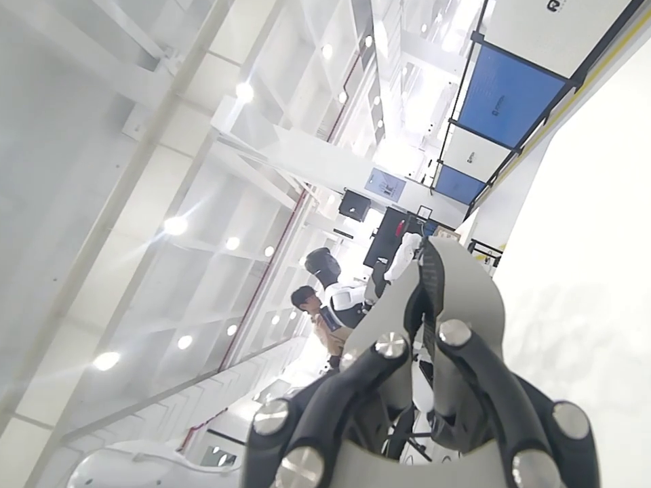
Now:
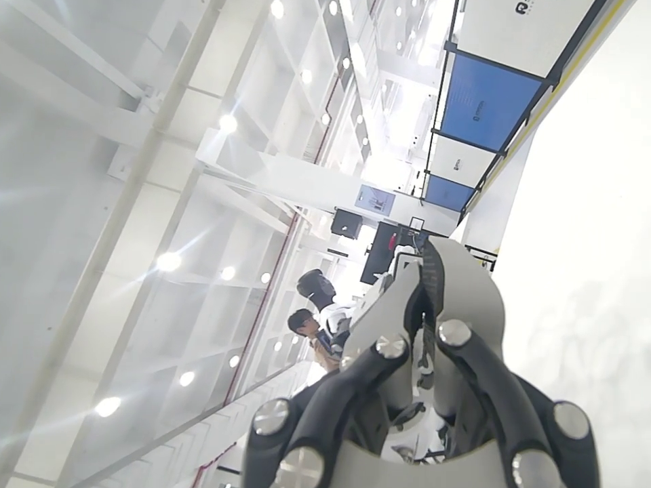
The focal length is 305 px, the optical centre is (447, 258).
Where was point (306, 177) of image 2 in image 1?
[318, 155]
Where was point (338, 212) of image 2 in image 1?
[347, 193]
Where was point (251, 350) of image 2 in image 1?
[249, 320]
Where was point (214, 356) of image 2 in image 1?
[213, 323]
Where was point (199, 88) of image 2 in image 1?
[219, 53]
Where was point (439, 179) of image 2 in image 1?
[451, 170]
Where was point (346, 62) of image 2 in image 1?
[368, 39]
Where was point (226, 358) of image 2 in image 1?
[224, 326]
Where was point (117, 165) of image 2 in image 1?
[132, 124]
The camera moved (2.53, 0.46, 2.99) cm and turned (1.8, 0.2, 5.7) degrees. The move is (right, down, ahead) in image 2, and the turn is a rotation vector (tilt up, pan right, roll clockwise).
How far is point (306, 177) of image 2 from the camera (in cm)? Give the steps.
Match in image 1: (318, 155)
Lens distortion: small
Corrected for the turn = (318, 155) rotated by (-1.8, -0.2, -5.7) degrees = (309, 179)
Disparity in x = 309 - 306 = 3 px, too small to triangulate
Depth ≈ 369.7 cm
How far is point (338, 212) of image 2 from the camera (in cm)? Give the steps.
Match in image 1: (347, 193)
Lens distortion: small
Corrected for the turn = (347, 193) rotated by (-1.8, -0.2, -5.7) degrees = (341, 213)
Disparity in x = 341 - 338 = 3 px, too small to triangulate
Depth ≈ 376.9 cm
